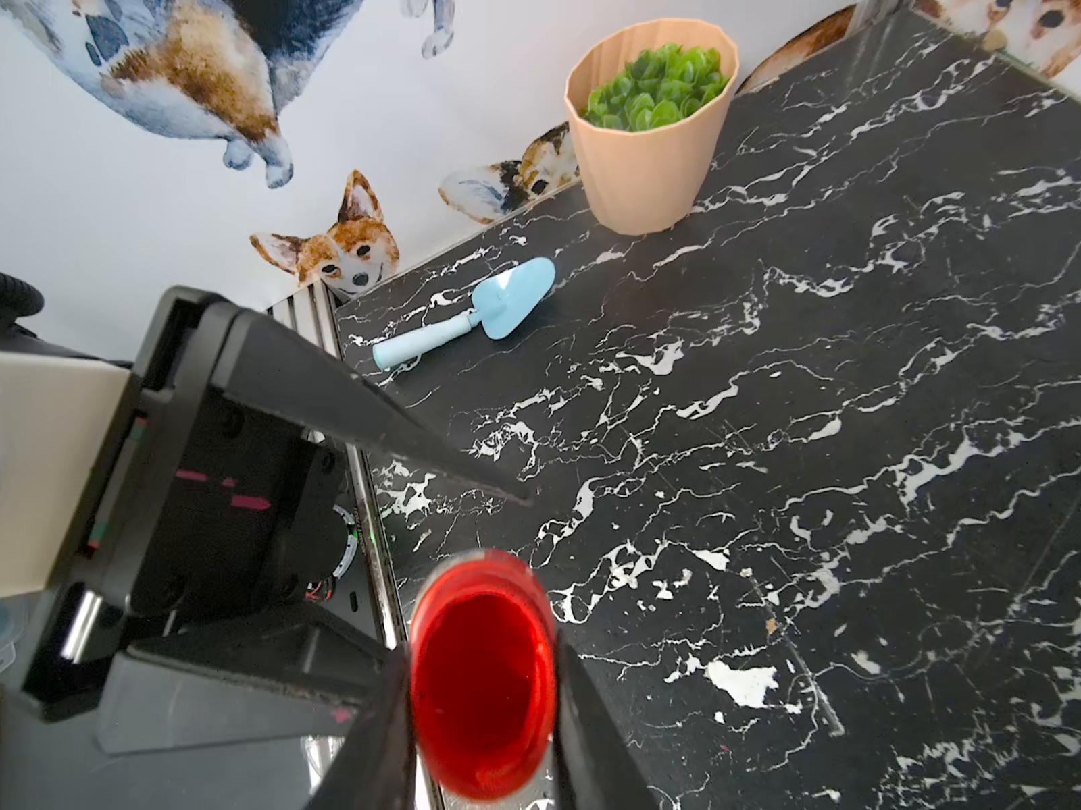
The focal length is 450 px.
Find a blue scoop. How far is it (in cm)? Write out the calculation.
Pixel: (509, 293)
Opposite edges: (403, 362), (555, 272)
Size in the image = sqrt((555 - 403)**2 + (362 - 272)**2) = 177 px
Actual size ~ 17.2 cm
Depth = focal length * actual size / size in the image = 450 * 17.2 / 177 = 43.7 cm
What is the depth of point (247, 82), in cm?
38.9
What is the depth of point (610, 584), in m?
0.34
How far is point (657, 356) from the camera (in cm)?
40.2
